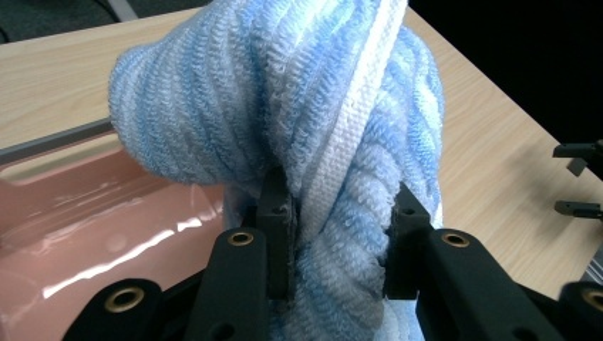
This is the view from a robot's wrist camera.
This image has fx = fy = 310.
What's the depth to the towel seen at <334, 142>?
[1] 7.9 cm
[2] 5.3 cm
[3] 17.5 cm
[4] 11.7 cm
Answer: 1
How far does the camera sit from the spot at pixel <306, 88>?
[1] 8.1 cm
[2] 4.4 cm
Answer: 1
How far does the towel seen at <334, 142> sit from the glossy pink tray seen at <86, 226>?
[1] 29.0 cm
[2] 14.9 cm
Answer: 1
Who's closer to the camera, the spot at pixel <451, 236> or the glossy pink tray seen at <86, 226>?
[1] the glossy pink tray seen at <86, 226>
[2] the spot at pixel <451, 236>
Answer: 2
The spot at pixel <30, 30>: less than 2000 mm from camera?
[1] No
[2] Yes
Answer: 2
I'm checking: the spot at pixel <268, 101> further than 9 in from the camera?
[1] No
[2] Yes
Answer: 1
